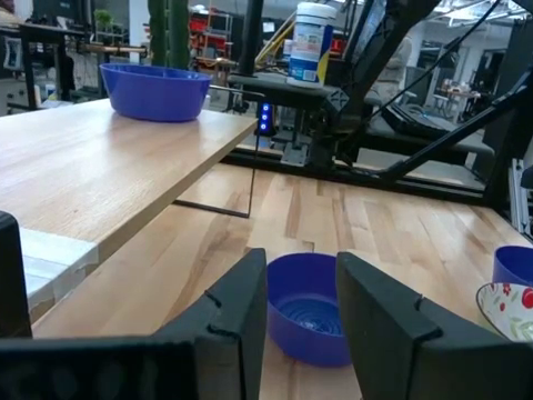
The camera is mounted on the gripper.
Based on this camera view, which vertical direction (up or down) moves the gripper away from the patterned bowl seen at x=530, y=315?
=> up
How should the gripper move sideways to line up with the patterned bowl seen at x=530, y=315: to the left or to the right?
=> right
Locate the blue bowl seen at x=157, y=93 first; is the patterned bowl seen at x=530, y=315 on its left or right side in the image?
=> right
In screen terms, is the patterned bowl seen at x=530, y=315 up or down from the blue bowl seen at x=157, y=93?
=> down
